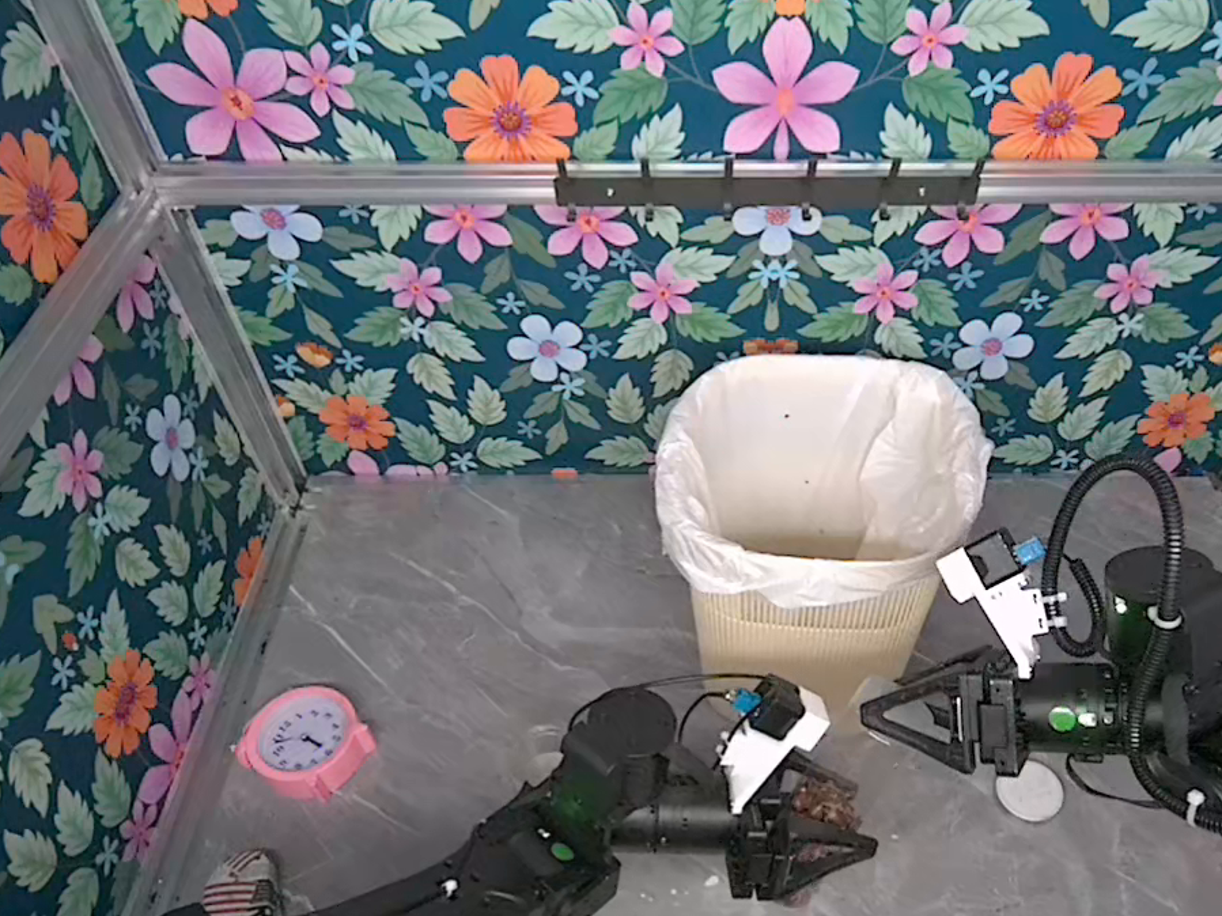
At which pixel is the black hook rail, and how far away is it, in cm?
(643, 188), 93.5 cm
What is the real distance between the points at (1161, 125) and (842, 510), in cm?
46.0
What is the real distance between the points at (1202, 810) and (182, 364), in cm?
103.0
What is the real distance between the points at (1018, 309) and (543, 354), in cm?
52.7
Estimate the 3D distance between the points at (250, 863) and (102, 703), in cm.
20.8
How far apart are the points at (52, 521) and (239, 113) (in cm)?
40.2
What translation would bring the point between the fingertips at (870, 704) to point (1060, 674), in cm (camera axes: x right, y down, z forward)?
10.7, -2.6, -6.1
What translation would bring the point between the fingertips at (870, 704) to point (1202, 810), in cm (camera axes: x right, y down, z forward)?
15.3, 3.7, -14.4
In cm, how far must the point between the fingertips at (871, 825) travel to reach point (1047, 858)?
30.4
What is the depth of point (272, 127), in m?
0.917
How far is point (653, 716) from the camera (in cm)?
63.2
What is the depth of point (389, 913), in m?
0.522
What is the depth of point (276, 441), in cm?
119.0
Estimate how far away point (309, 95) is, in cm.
89.3
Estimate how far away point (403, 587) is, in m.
1.134
